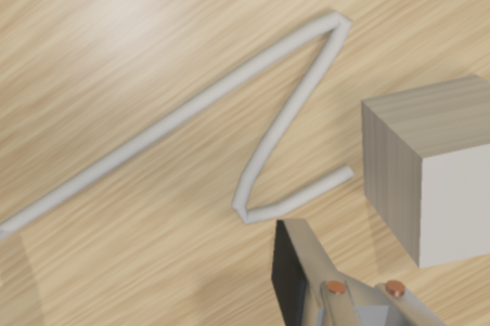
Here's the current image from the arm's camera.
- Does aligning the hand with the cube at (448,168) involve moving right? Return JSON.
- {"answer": true}
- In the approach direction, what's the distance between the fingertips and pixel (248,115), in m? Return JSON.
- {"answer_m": 0.024}
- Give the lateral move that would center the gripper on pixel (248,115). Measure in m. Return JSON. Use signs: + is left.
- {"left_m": -0.040}
